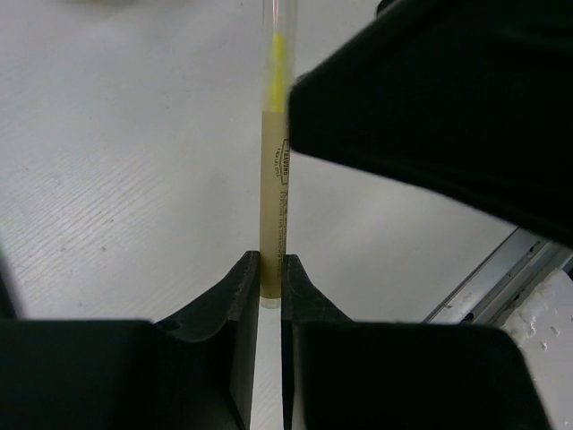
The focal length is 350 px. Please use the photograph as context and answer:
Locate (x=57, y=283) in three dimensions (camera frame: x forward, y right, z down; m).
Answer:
(0.230, -0.150, 0.042)

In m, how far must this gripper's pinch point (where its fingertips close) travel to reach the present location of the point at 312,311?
0.066

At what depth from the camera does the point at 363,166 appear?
61mm

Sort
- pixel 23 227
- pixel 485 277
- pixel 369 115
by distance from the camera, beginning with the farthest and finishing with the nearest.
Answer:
pixel 485 277 → pixel 23 227 → pixel 369 115

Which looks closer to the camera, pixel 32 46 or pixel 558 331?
pixel 32 46

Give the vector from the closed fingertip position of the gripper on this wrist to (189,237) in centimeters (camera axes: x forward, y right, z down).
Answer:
(10.0, -6.1, -0.5)

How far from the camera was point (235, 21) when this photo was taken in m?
0.273

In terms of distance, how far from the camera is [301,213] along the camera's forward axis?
0.267m

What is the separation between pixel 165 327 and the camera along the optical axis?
7.2cm

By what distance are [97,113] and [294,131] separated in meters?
0.235

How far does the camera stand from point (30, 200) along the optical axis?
0.232 metres

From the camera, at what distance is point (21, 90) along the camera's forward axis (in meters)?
0.238

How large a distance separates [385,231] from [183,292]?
0.161 m

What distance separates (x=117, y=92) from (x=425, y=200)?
0.827ft

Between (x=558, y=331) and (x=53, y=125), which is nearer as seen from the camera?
(x=53, y=125)

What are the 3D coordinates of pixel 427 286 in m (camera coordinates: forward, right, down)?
(0.281, 0.117, 0.053)

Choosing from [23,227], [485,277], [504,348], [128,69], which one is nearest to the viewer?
[504,348]

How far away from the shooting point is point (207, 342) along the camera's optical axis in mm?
51

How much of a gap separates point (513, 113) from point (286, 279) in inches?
3.04

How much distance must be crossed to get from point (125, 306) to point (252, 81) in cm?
18.9

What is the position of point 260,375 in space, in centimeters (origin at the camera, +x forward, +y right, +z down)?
(24.9, -1.6, 11.1)

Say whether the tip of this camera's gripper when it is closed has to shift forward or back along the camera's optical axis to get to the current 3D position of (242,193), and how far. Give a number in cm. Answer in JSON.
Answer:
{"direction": "forward", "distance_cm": 11.1}

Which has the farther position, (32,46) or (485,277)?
(485,277)

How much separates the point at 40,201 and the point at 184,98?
122 millimetres

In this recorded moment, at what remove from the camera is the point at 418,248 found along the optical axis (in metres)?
0.283

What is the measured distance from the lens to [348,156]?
0.060 metres

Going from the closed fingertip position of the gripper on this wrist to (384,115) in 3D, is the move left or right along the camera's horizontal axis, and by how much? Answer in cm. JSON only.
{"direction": "right", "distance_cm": 2.1}
